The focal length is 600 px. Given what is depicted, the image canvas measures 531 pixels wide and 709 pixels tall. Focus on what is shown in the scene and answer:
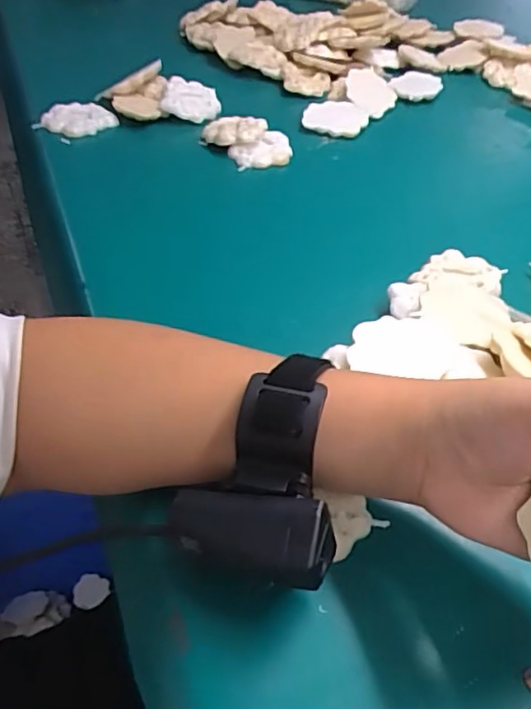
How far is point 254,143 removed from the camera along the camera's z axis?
558 mm

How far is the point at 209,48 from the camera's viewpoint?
28.67 inches

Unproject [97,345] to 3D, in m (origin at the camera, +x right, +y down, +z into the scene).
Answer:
(-0.084, -0.004, 0.304)

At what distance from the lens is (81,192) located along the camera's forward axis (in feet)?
1.98

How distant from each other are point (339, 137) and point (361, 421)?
413mm

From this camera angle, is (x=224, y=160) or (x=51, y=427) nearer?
(x=51, y=427)

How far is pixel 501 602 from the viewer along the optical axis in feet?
0.89

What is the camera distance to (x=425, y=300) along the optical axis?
380 mm

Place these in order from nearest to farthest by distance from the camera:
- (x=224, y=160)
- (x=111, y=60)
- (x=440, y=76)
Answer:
(x=224, y=160) < (x=440, y=76) < (x=111, y=60)

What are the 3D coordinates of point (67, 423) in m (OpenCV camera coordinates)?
(-0.096, 0.034, 0.293)

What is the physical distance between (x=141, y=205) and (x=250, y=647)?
45.9 cm

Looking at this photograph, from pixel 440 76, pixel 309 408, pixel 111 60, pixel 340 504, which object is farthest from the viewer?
pixel 111 60

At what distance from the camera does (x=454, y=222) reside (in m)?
0.60

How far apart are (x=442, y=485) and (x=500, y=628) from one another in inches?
3.06

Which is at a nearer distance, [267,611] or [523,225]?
[267,611]

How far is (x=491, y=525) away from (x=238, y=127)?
1.471 ft

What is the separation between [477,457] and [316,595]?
0.10 metres

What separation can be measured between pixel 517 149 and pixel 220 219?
0.31m

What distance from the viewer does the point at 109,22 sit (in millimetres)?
867

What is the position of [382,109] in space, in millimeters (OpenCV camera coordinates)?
(121, -252, 627)

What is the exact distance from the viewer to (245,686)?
24.6cm

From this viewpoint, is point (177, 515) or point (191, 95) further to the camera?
point (191, 95)

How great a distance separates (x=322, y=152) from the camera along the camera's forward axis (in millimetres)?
576
